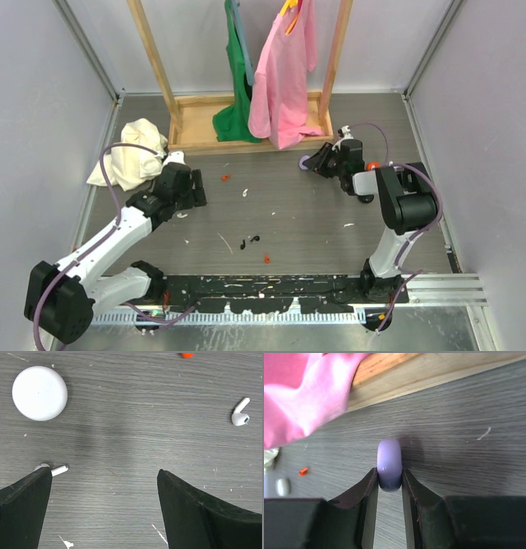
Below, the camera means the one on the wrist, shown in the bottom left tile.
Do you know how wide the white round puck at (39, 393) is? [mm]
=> 49
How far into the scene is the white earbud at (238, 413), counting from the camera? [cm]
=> 23.7
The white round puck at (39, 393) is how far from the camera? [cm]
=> 19.8
